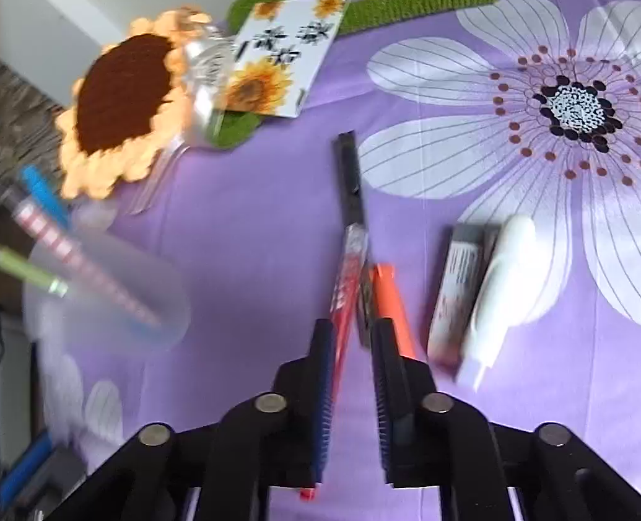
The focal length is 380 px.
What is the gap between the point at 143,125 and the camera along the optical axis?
278mm

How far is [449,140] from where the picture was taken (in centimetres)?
19.7

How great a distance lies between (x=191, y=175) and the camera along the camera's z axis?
28.3cm

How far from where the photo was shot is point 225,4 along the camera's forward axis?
0.52m

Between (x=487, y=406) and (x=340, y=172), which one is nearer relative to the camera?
(x=487, y=406)

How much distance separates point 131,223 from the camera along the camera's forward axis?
1.003 feet

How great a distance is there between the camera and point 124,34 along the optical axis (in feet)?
1.81

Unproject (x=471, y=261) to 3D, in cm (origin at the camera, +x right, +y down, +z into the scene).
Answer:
(6.9, 0.1, 16.5)

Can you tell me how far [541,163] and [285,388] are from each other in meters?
0.17

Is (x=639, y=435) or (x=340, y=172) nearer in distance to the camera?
(x=639, y=435)

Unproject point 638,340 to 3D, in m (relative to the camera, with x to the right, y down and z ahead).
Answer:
(0.142, 0.040, 0.126)

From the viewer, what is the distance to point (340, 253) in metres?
0.21

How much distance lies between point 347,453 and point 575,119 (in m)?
0.22

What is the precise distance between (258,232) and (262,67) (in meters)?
0.12

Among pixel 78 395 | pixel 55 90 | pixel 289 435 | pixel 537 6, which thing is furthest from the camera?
pixel 55 90

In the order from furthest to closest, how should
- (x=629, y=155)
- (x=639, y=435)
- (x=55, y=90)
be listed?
(x=55, y=90)
(x=629, y=155)
(x=639, y=435)

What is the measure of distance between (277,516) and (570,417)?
158 millimetres

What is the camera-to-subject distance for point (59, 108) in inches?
30.74

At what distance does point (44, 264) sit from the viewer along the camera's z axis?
0.20m

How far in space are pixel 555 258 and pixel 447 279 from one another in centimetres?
5.5

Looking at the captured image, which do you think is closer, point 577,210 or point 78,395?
point 577,210

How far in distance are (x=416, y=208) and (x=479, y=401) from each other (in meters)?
0.10

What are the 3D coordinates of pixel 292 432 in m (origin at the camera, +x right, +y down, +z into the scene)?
(-0.007, 0.037, 0.077)
